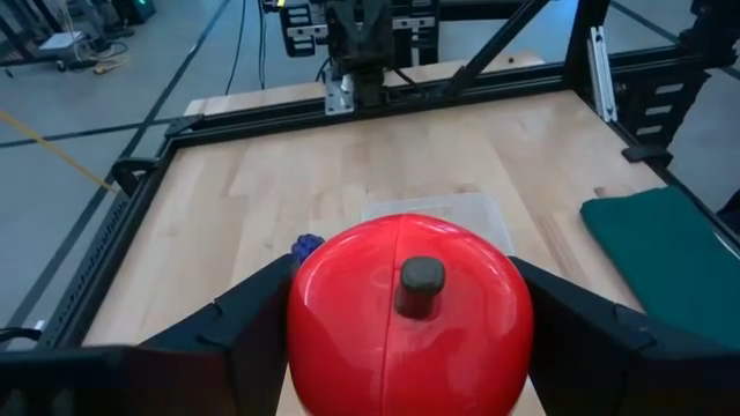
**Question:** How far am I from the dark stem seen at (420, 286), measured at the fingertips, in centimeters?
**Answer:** 4.8 centimeters, roughly.

